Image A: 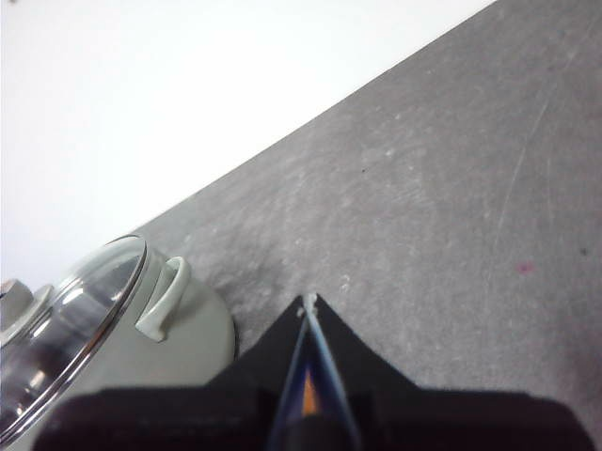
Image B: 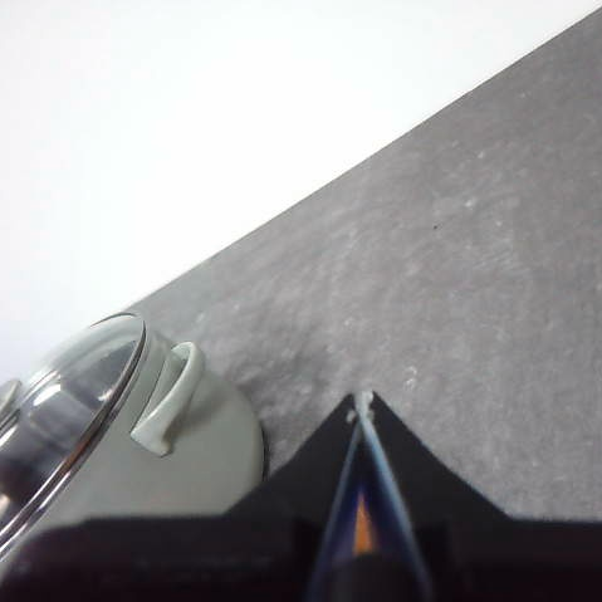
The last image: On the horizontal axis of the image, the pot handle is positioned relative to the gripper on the left.
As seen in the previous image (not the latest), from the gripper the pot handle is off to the left.
